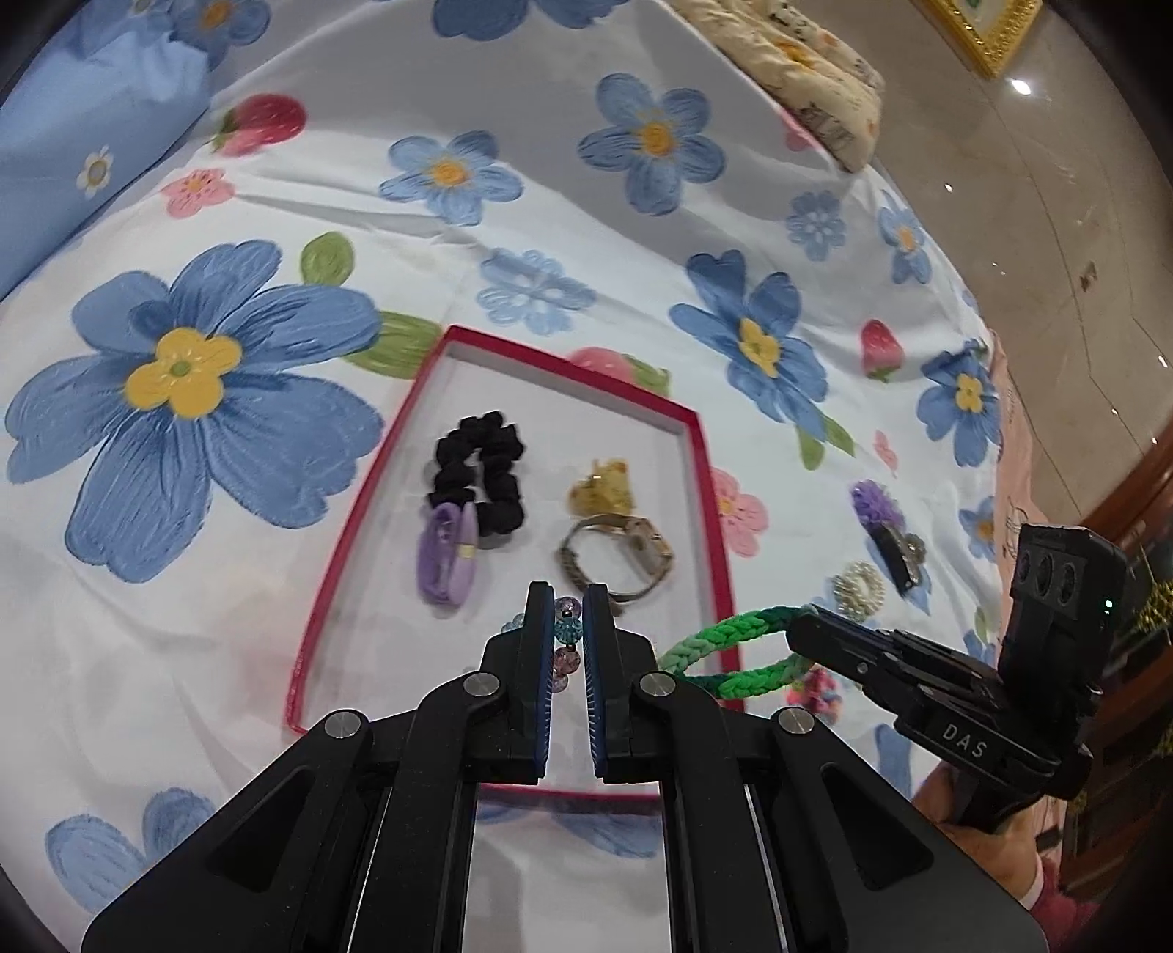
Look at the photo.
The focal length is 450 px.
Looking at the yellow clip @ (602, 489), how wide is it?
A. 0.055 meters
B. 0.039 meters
B
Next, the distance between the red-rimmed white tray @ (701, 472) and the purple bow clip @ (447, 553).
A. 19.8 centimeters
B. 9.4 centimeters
A
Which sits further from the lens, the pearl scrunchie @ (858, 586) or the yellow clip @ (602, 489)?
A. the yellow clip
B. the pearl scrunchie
B
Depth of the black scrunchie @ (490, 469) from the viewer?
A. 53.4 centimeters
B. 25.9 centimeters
B
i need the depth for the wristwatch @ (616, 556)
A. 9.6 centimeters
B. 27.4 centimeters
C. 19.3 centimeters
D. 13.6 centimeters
B
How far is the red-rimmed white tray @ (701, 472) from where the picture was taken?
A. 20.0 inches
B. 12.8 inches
B
